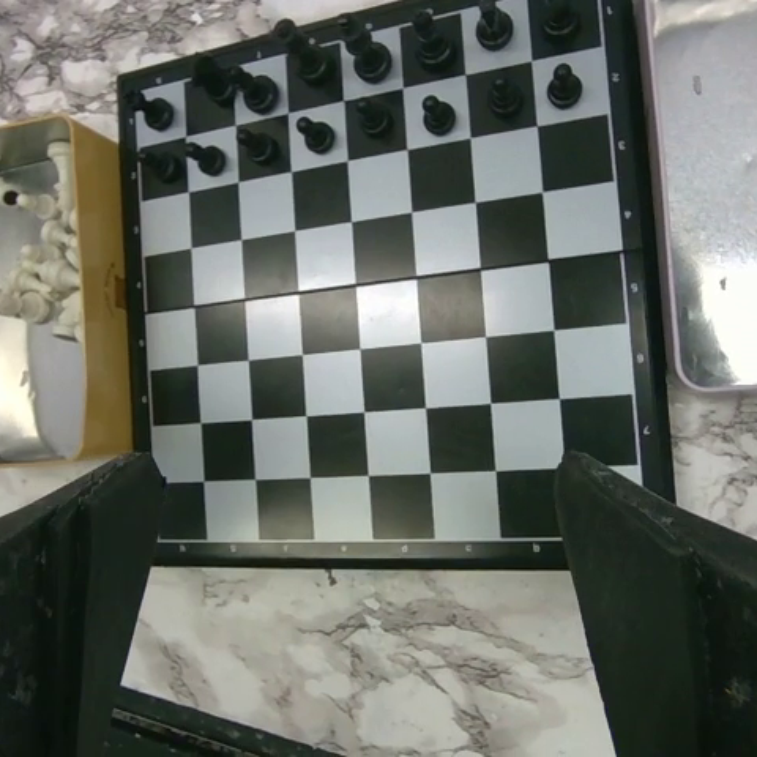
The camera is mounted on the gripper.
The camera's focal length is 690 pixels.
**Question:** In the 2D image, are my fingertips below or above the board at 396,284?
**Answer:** below

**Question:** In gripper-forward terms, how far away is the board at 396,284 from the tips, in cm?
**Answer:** 17.2

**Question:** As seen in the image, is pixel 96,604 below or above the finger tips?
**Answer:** below

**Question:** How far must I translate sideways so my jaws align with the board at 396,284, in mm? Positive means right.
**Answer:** +14

